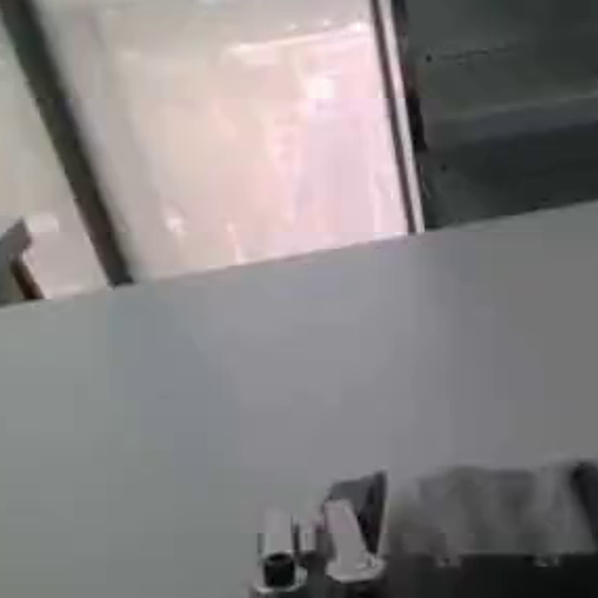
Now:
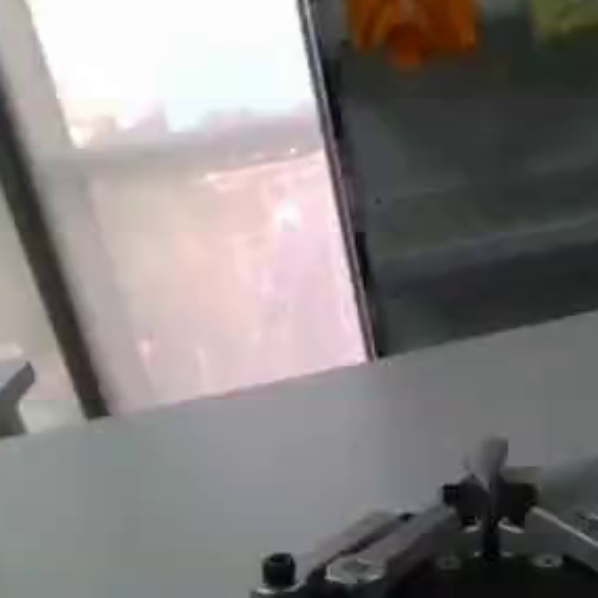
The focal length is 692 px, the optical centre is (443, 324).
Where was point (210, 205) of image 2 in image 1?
[237, 60]
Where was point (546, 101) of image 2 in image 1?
out of view
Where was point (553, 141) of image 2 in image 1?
out of view
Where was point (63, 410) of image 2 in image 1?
[89, 281]
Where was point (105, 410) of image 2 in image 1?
[132, 283]
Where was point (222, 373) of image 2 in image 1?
[253, 248]
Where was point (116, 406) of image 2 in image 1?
[142, 279]
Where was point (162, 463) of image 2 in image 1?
[172, 349]
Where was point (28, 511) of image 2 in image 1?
[0, 405]
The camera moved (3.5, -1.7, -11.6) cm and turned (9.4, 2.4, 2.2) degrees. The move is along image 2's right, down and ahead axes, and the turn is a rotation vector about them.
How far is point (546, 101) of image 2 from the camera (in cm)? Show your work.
Match in image 1: out of view, so can't triangulate
Depth by eye ≈ 142.8 cm
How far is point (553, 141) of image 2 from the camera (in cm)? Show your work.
Match in image 1: out of view, so can't triangulate
Depth by eye ≈ 145.7 cm
